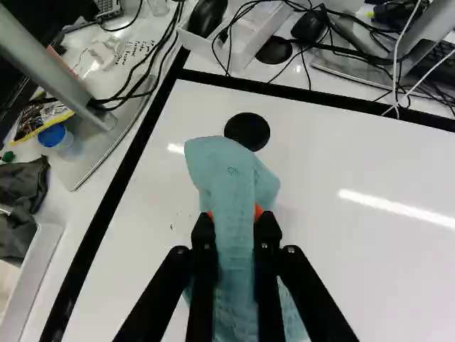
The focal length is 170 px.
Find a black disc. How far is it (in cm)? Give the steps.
Pixel: (247, 128)
Edge pixels: (230, 119), (268, 140)
Size in the image = √((268 − 230)² + (140 − 119)²) = 43 px
True size ≈ 8.7 cm
Distance from the camera = focal length × true size / size in the image = 170 × 8.7 / 43 = 34.4 cm
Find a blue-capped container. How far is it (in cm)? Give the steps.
Pixel: (55, 138)
Edge pixels: (44, 146), (67, 131)
Size in the image = √((67 − 44)² + (146 − 131)²) = 27 px
True size ≈ 5.6 cm
Distance from the camera = focal length × true size / size in the image = 170 × 5.6 / 27 = 35.3 cm
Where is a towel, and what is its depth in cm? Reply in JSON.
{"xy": [232, 181], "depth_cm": 12.3}
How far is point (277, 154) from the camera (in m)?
0.314
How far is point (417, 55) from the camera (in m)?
0.289
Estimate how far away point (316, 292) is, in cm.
9.4
